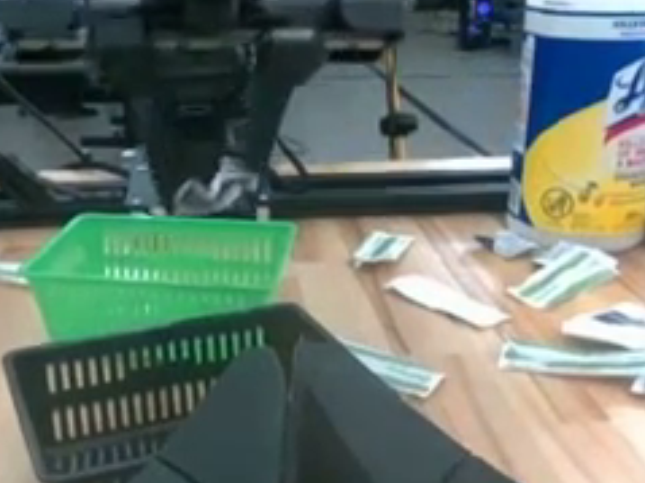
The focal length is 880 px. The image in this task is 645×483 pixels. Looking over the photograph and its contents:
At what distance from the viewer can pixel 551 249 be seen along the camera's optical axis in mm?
699

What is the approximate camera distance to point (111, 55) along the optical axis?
1.231 feet

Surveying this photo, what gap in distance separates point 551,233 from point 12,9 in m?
0.476

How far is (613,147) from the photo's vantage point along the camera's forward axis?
26.49 inches

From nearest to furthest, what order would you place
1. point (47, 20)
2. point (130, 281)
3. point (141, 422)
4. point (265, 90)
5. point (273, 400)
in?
point (273, 400)
point (47, 20)
point (265, 90)
point (141, 422)
point (130, 281)

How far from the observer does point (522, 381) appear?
50.8 centimetres

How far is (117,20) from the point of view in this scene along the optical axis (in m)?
0.375

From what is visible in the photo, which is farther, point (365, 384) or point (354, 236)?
point (354, 236)

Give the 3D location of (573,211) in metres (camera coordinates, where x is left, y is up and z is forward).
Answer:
(-0.187, 0.023, 0.695)

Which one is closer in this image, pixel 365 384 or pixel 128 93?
pixel 365 384

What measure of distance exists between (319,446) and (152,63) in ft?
1.059

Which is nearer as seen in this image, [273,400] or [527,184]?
[273,400]

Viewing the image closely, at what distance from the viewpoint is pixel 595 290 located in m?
0.636

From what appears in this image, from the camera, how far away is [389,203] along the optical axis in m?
0.786

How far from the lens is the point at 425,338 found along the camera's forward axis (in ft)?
1.821

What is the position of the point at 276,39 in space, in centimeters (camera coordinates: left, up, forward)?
(2.2, 9.1, 39.3)

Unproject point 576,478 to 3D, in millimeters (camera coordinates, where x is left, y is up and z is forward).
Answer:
(-116, -110, 424)

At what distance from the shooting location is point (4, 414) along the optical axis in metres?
0.452

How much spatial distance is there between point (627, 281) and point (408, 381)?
225 mm

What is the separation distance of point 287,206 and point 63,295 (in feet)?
1.026

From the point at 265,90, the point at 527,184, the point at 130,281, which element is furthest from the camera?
the point at 527,184

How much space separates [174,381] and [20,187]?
0.372 meters
